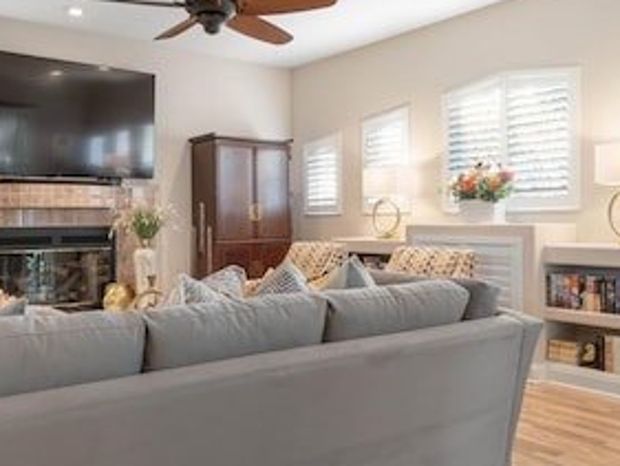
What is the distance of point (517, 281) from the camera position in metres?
4.49

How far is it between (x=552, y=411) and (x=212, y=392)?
2.72 metres

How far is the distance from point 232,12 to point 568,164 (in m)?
2.79

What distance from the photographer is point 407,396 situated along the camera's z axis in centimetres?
222

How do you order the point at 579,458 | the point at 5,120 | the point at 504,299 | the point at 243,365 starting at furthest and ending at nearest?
the point at 5,120 → the point at 504,299 → the point at 579,458 → the point at 243,365

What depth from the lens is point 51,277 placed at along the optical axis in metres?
5.77

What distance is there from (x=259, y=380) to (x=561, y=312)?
10.2 feet

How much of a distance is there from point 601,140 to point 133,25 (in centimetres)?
404

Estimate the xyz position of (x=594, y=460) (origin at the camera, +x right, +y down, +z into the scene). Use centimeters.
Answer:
(135, 107, 303)

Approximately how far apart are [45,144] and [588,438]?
4779mm

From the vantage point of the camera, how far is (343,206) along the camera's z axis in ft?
22.3

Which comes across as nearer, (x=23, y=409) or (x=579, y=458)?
(x=23, y=409)

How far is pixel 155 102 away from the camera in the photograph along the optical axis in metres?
6.42

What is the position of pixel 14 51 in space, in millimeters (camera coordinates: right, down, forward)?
(-2556, -1573, 5601)

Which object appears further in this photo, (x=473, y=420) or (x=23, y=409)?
(x=473, y=420)

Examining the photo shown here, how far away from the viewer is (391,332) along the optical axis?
227 centimetres

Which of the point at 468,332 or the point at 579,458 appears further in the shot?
the point at 579,458

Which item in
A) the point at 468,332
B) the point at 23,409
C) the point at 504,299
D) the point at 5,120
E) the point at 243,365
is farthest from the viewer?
the point at 5,120

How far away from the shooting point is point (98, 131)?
5.93 m

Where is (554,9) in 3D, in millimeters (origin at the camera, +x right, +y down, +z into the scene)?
(1870, -1698, 4780)

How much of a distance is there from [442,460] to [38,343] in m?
1.49

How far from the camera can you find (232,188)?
6.45m

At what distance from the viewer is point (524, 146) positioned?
16.4 feet
